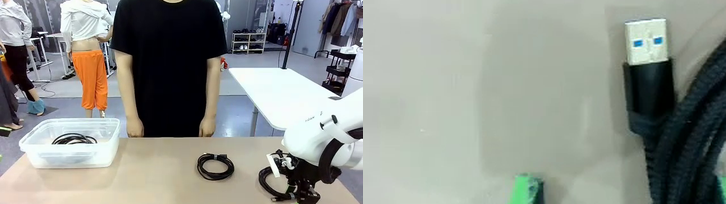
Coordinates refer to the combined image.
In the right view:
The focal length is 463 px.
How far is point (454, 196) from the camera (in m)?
0.153
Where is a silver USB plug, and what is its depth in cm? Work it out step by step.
Pixel: (647, 46)
Edge pixels: (645, 20), (648, 62)
Span in the image = sqrt((648 - 645)^2 + (62 - 20)^2) = 42 px
True span: about 1.2 cm
Distance from the camera = focal length * true span / span in the image = 463 * 1.2 / 42 = 13.2 cm
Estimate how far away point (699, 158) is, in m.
0.136
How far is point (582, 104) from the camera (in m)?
0.141
